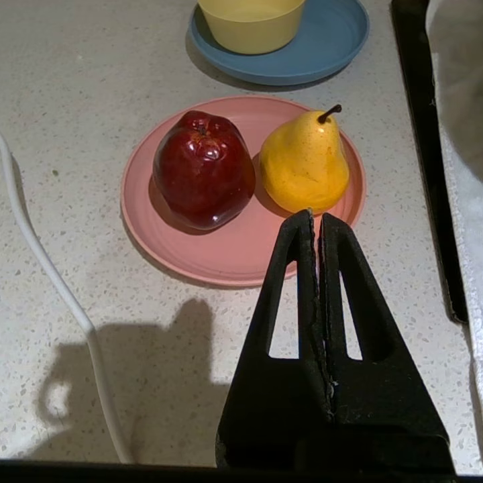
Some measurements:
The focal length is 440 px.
Query: I need the width of the dark red apple at pixel (202,159).
Result: 2.6 in
Query: Could you check which is nearer to the camera, the yellow bowl at pixel (253,25) or the pink plate at pixel (221,257)?
Result: the pink plate
